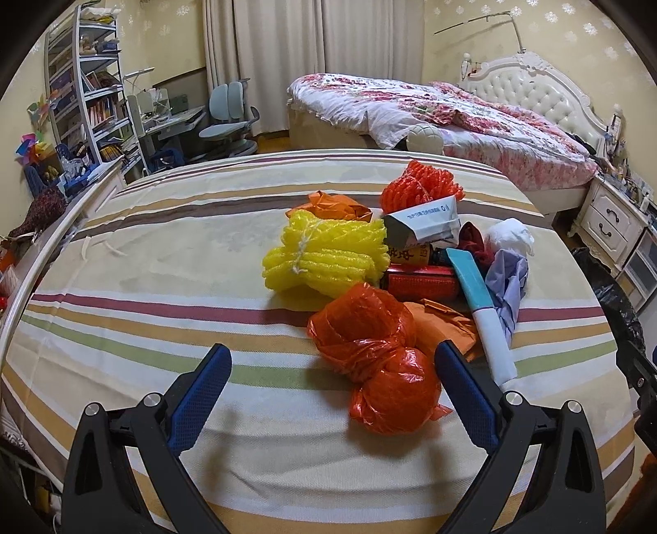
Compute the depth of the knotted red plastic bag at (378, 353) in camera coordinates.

approx. 11 cm

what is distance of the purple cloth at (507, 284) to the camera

approx. 14 cm

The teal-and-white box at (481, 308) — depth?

approx. 13 cm

